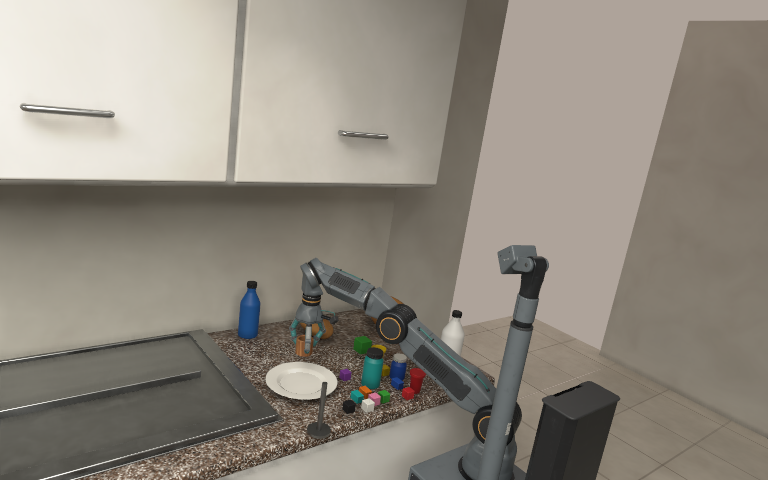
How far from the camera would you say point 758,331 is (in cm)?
380.2

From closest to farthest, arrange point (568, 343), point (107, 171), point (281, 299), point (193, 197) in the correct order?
point (107, 171) < point (193, 197) < point (281, 299) < point (568, 343)

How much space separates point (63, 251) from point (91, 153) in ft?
2.055

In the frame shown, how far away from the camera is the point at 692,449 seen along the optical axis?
352.6 cm

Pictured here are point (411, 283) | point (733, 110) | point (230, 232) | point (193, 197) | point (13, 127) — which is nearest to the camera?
point (13, 127)

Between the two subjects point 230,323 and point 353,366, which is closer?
point 353,366

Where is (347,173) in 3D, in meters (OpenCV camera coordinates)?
(-0.112, -0.205, 1.699)

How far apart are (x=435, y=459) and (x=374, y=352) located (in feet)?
1.334

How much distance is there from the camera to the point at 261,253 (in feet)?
7.081

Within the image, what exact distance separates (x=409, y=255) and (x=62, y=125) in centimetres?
193.4

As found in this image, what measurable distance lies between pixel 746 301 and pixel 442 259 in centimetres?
235.6

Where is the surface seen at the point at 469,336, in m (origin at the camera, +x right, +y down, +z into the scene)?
(0.734, 0.829, 4.736)

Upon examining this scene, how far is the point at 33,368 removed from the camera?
67.45 inches

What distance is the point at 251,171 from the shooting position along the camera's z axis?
4.930 feet

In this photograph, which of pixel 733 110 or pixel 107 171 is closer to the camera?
pixel 107 171

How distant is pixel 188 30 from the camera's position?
1301mm

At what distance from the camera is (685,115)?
13.454 ft

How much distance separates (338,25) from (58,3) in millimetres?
683

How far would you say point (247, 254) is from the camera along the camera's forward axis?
212.2 cm

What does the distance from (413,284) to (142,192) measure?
157.0 centimetres

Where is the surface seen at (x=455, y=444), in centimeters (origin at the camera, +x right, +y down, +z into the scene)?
(27.2, 77.8, 209.8)

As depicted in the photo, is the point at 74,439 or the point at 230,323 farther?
the point at 230,323

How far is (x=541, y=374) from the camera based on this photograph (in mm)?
4239
